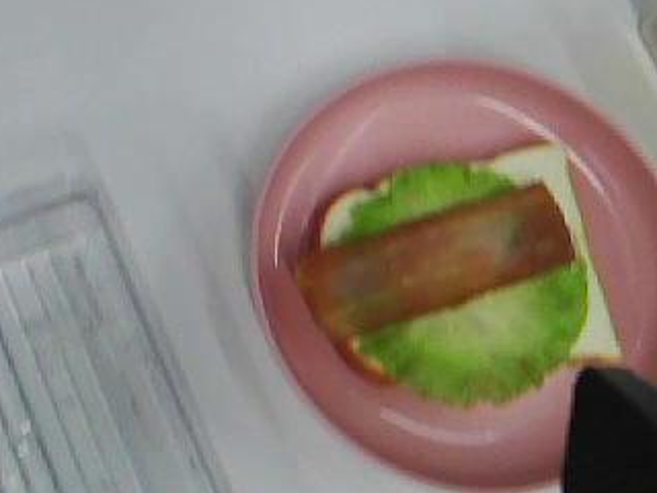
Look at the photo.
* **the plate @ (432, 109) lateral offset from jaws (inches):** right by 3.6
* **depth to the plate (inches):** 19.8
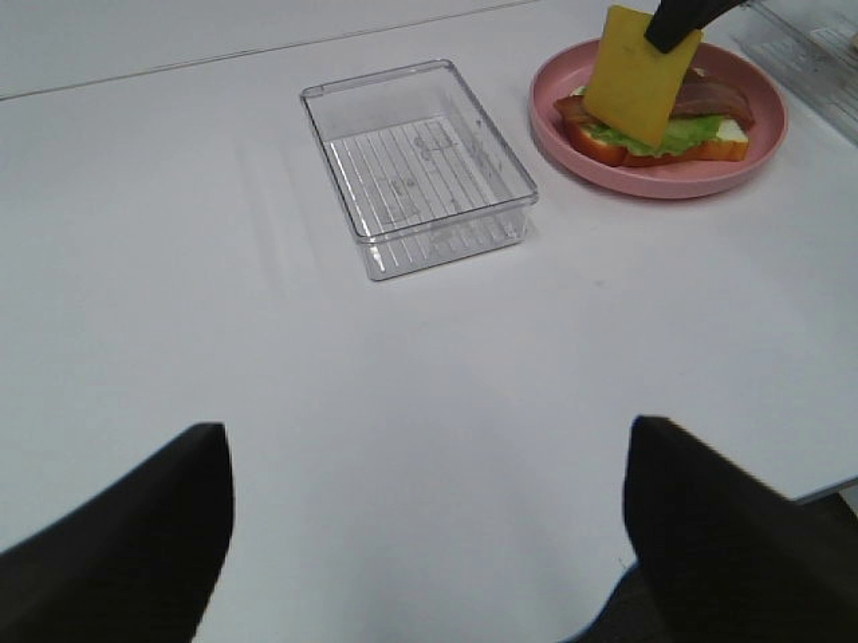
* **the plate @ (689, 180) lateral offset from jaws (inches):** right by 8.0
* **depth to the plate (inches):** 19.6
